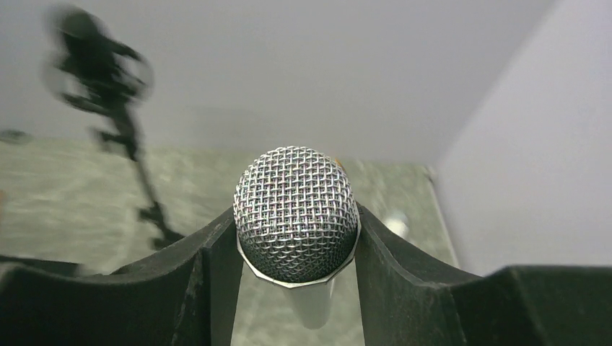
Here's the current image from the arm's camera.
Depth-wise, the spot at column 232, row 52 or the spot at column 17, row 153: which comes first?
spot at column 232, row 52
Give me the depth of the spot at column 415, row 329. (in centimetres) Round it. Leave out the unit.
6
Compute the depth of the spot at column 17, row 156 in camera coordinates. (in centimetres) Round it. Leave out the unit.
63
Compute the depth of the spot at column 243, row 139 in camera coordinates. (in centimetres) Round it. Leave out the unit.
71
